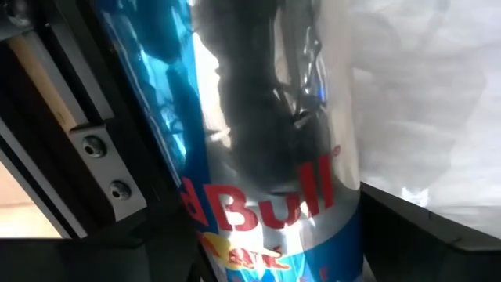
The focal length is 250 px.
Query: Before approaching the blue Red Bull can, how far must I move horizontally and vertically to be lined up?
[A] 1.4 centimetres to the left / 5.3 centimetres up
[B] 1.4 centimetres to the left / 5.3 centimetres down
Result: [A]
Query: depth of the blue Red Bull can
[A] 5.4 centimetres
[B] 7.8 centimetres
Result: [A]
